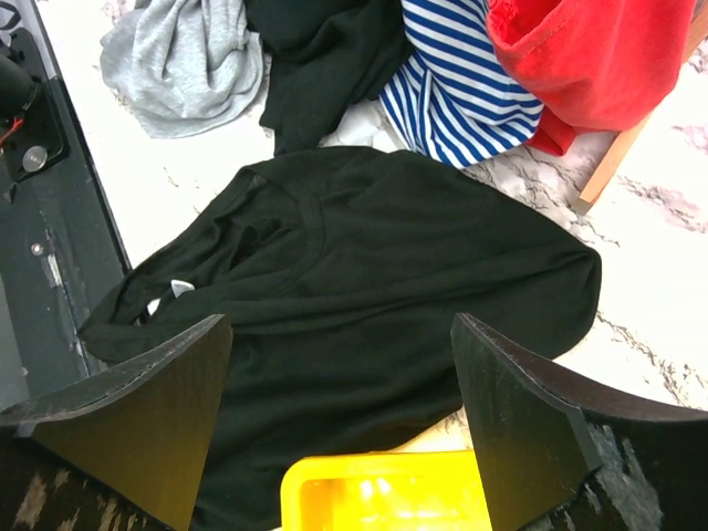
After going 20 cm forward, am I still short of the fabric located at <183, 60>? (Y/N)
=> Y
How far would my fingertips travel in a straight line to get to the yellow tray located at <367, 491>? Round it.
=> approx. 0.21 m
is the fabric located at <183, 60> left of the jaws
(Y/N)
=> Y
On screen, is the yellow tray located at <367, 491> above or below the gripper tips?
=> below
